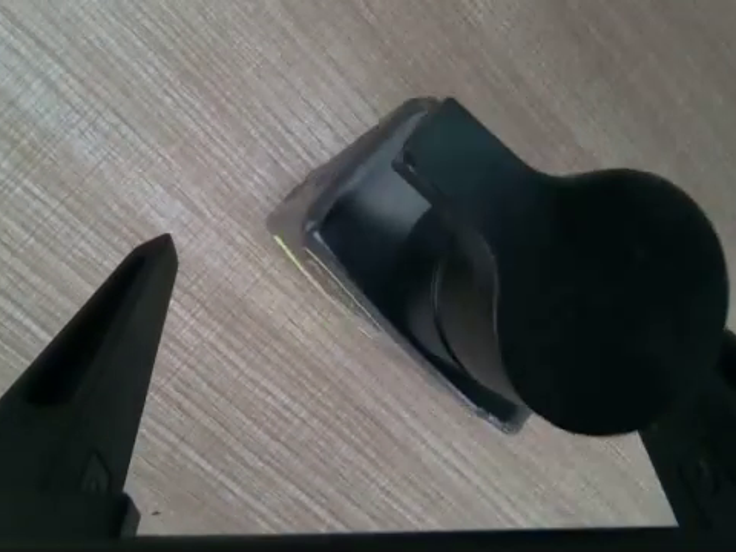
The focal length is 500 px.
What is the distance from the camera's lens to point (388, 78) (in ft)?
0.651

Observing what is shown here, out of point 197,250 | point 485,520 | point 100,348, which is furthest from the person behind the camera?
point 485,520

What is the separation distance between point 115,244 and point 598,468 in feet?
0.768

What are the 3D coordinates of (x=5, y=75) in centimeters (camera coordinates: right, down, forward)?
(-12.3, -6.8, 15.8)

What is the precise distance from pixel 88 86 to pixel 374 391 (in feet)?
0.516

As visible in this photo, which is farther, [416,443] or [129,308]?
[416,443]

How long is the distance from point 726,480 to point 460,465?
155 mm

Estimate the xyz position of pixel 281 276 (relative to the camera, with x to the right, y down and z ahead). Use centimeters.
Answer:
(-3.4, 0.0, 19.2)

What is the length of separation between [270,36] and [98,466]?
0.162m

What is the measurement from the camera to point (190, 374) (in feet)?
0.610

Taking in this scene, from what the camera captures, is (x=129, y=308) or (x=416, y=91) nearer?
(x=129, y=308)

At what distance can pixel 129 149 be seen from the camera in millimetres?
172

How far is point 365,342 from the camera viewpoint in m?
0.204

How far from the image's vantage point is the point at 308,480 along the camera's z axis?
0.204 m

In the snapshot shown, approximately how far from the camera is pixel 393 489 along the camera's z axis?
0.214 meters

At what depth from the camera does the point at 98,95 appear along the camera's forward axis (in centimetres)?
16.8

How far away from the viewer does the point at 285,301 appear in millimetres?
193
